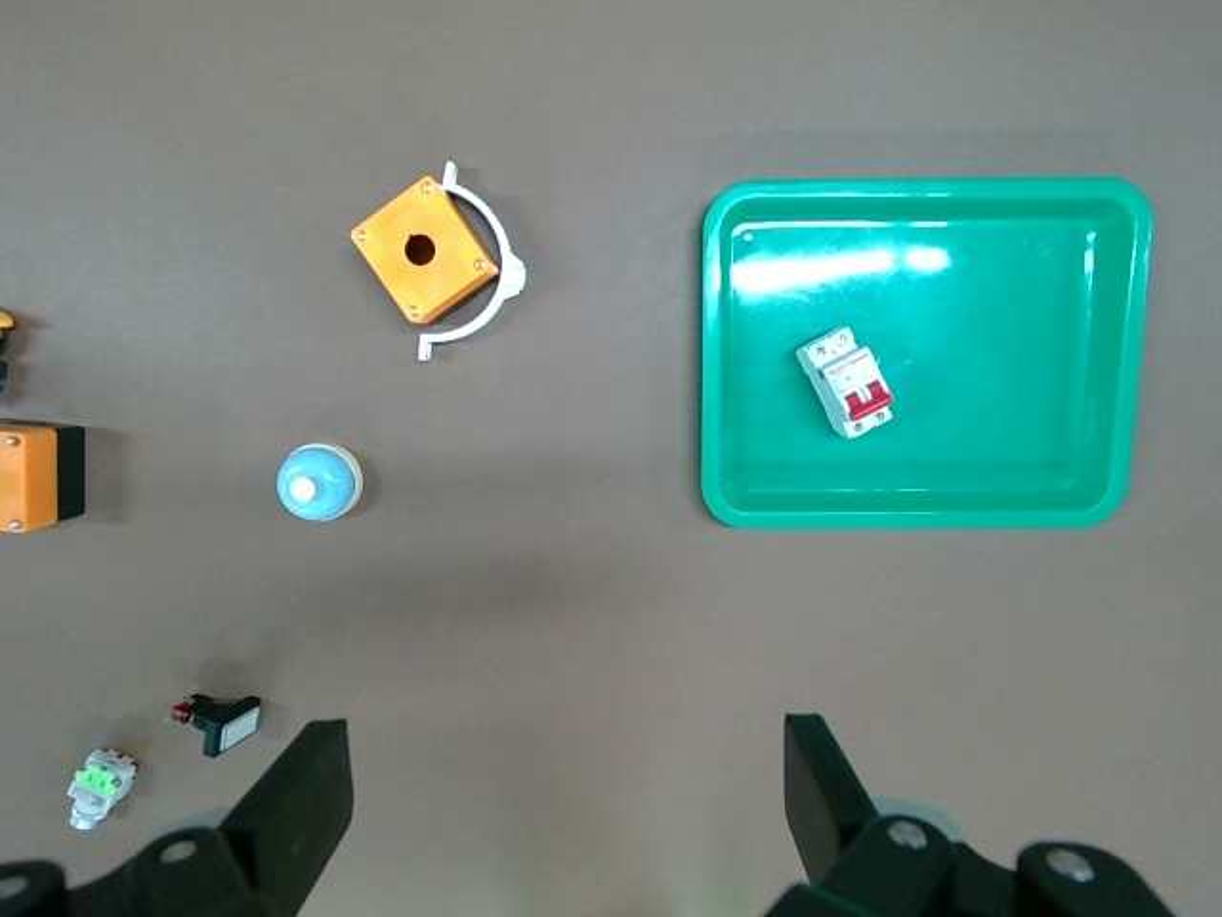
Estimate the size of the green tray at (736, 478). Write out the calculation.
Physical size ≈ 33.2 cm
Opposite edges: (701, 353), (1140, 353)
Size in the image = 1140 − 701 = 439 px
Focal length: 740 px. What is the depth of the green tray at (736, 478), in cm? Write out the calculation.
Depth = focal length × physical size ÷ size in the image = 740 × 33.2 ÷ 439 = 56.0 cm
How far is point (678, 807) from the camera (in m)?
0.648
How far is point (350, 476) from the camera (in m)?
0.590
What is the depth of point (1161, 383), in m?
0.581
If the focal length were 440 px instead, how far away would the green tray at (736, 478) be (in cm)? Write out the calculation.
Depth = focal length × physical size ÷ size in the image = 440 × 33.2 ÷ 439 = 33.3 cm
